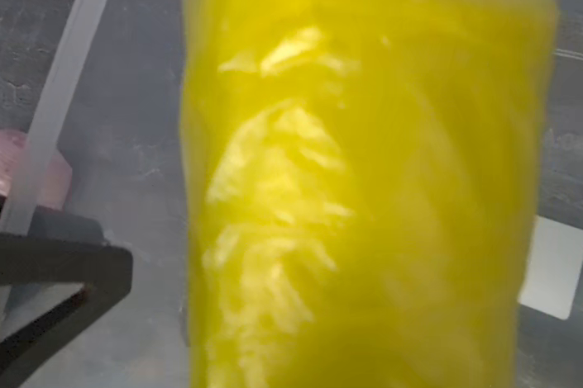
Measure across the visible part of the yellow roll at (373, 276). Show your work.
Physical size ≈ 4.0 cm
Edges: (187, 272), (524, 280)
Size in the image = √((524 − 187)² + (280 − 272)²) = 337 px
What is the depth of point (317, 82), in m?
0.061
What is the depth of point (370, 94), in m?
0.060
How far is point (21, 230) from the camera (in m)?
0.168
